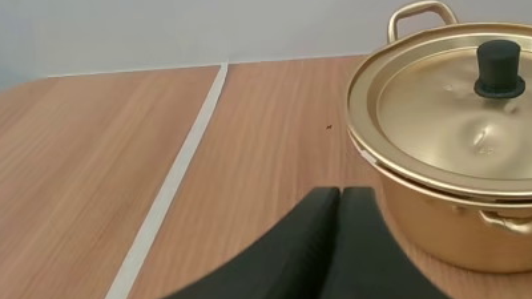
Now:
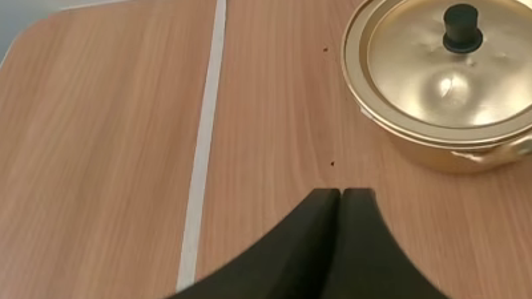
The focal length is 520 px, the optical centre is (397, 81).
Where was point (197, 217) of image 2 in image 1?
out of view
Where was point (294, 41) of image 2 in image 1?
[294, 118]
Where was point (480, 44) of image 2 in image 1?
[522, 91]
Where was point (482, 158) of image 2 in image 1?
[528, 227]
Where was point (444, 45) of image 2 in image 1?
[476, 91]
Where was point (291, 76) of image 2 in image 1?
[283, 151]
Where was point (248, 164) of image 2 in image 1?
[205, 244]
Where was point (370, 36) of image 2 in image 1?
[383, 86]
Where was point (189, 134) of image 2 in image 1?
[141, 205]
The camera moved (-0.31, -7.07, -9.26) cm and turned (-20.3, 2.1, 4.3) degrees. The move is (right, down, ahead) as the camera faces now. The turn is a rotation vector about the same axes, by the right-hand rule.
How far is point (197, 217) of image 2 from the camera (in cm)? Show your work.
Same point in image 1: out of view, so can't triangulate
Estimated depth: about 38.1 cm
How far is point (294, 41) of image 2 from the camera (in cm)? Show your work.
Same point in image 1: (294, 118)
Lens distortion: small
With the camera's turn undone = (294, 118) rotated by (20.3, -2.1, -4.3) degrees = (266, -62)
Parallax in y = -62 - 41 = -103 px
Pixels from centre = -62 - 81 = -143 px
Depth = (focal length * move down - pixels from centre * move ahead) / parallax = (520 * (-7.07) - (-143) * (-9.26)) / (-103) = (-3676.4 - 1324.18) / (-103) = -5000.58 / (-103) = 48.5 cm
